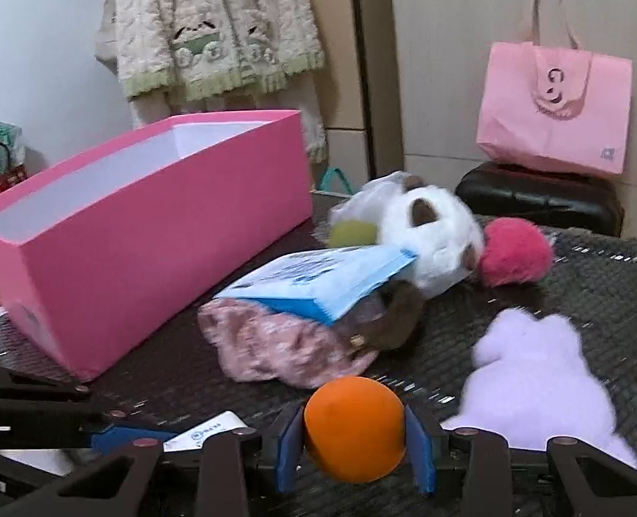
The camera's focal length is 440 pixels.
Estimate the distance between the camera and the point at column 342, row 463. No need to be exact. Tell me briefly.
It's roughly 12 centimetres from the lens.
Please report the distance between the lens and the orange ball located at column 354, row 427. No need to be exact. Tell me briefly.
12 centimetres from the camera.
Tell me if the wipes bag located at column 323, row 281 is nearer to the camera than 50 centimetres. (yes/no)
Yes.
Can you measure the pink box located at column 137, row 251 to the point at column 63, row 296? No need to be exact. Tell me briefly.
Looks like 6 centimetres.
